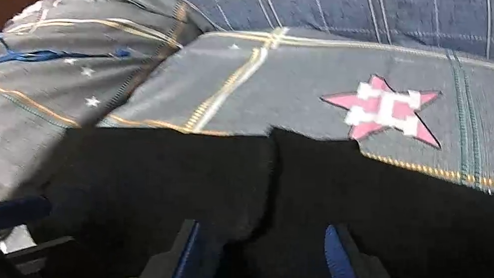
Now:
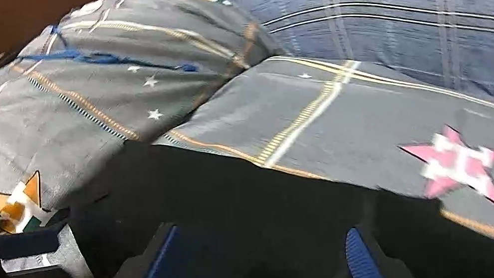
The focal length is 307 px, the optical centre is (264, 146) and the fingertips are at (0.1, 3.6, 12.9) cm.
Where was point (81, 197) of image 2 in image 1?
[32, 188]
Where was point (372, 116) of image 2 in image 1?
[296, 75]
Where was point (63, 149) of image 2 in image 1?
[10, 146]
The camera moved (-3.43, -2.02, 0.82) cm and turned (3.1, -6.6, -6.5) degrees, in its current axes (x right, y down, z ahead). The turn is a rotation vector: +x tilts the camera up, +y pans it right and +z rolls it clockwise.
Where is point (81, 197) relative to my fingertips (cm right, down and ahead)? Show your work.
Same point in image 1: (32, 188)
Lens distortion: too large to triangulate
Depth ~ 26.4 cm
Right of the camera ~ -18.3 cm
Down from the camera ~ 5.1 cm
From the fingertips = (right, down, depth) - fingertips = (-18.3, 5.1, 26.4) - (0.1, 3.6, 12.9) = (-18.4, 1.5, 13.5) cm
Between the fingers? no
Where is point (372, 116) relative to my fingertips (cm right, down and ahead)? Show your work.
Same point in image 1: (296, 75)
Lens distortion: too large to triangulate
Depth ~ 30.2 cm
Right of the camera ~ 11.1 cm
Down from the camera ~ -3.1 cm
From the fingertips = (right, down, depth) - fingertips = (11.1, -3.1, 30.2) - (0.1, 3.6, 12.9) = (11.0, -6.7, 17.3) cm
Between the fingers? no
